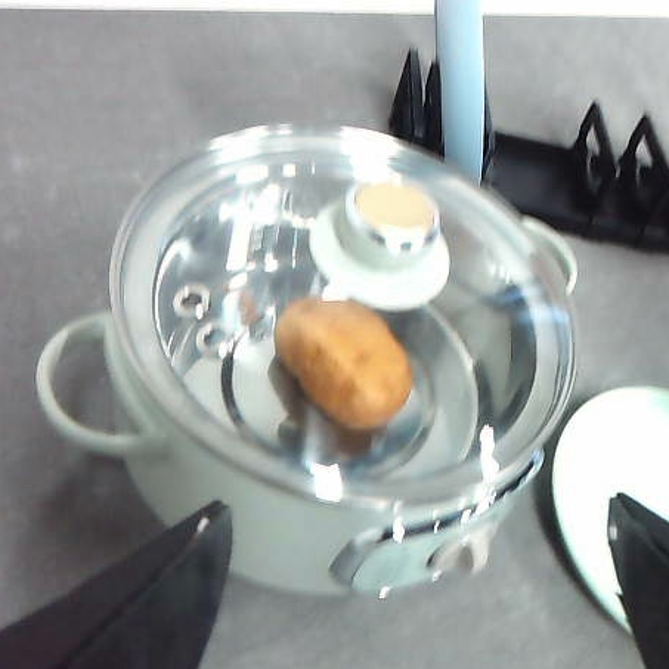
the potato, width 6.0 centimeters, roughly.
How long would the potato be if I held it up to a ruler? Best guess, 9.0 centimeters.
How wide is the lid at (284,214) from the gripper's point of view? It measures about 23.6 centimeters.
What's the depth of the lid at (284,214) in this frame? 41.9 centimeters, roughly.
